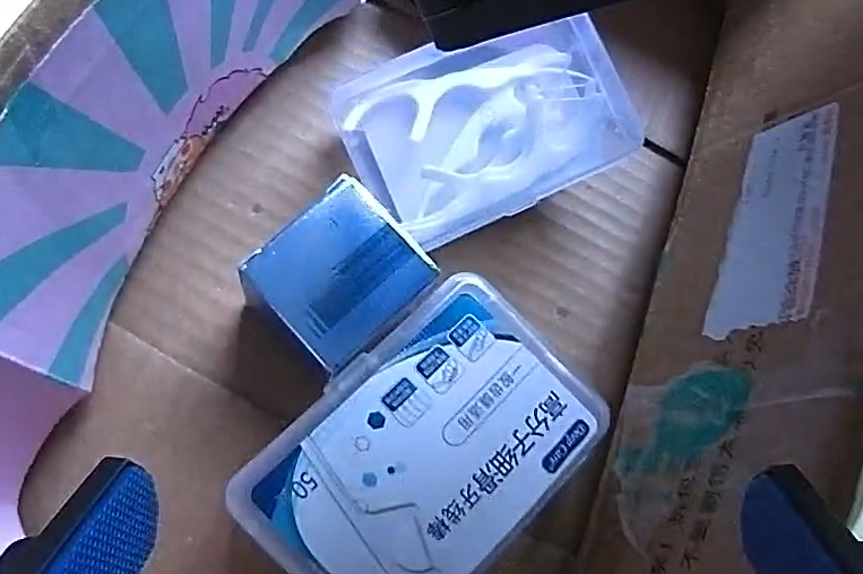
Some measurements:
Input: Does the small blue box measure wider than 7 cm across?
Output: No
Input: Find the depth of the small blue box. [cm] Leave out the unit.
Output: 17.5
